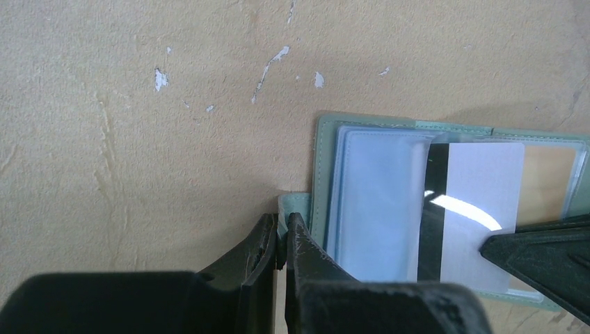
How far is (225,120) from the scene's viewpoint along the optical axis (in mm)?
136

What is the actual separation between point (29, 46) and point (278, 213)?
0.386ft

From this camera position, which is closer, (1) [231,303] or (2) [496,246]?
(1) [231,303]

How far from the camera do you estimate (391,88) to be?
0.517 feet

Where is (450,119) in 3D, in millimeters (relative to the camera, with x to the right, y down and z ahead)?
(88, -29, 173)

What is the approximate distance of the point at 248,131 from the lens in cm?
14.0

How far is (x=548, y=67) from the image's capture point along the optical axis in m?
0.188

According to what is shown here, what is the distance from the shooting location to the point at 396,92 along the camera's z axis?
159mm

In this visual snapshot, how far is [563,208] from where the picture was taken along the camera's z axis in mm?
162

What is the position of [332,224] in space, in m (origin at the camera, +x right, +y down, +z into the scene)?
(0.018, 0.029, 0.160)

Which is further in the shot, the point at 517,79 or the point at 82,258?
the point at 517,79

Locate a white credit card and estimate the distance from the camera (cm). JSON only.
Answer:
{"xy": [483, 188], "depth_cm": 16.1}

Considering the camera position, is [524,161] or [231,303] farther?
[524,161]

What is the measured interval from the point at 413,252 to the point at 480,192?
0.162ft

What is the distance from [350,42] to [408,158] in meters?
0.068

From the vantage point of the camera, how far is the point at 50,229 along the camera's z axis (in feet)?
0.404

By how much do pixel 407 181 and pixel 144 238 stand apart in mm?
135

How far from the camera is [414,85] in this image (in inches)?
6.36
